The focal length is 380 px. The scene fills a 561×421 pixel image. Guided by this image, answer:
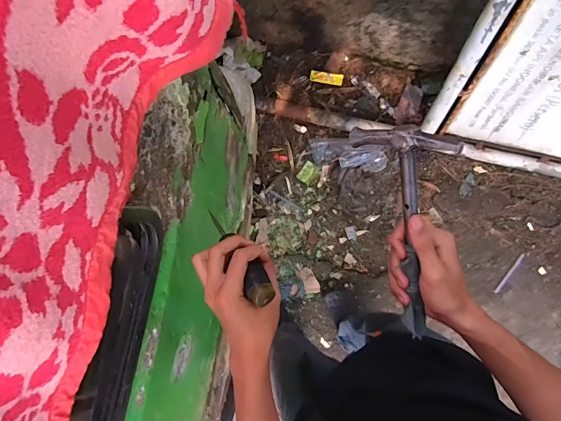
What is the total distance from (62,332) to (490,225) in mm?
1363

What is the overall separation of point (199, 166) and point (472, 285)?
1088 mm

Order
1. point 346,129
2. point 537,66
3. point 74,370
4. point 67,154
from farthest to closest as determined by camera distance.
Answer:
1. point 346,129
2. point 537,66
3. point 74,370
4. point 67,154

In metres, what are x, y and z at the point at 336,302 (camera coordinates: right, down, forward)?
(0.196, 0.318, 1.285)

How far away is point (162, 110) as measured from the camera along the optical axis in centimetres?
43.7

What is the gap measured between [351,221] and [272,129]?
0.459m

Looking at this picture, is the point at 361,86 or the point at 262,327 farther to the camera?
the point at 361,86

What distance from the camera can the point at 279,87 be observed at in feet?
4.716

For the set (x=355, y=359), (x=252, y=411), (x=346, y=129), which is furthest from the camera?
(x=346, y=129)

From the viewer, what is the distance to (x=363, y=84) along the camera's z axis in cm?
137.4

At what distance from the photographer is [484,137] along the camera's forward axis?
4.054 ft

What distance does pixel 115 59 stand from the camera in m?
0.332

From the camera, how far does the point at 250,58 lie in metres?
1.465

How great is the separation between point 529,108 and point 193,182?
107.9 cm

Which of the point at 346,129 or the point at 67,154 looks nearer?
the point at 67,154

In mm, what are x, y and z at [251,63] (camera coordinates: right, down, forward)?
(-109, -572, 1472)

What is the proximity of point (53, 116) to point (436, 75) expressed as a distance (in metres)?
1.355

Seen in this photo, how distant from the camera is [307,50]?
1415 millimetres

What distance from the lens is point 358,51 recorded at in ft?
4.433

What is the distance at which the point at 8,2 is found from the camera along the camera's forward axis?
0.246 m

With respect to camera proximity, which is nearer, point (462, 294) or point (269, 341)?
point (462, 294)

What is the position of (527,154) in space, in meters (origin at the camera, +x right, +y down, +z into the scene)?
(0.863, -0.196, 1.247)

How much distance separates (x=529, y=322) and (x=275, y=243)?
94.8 cm
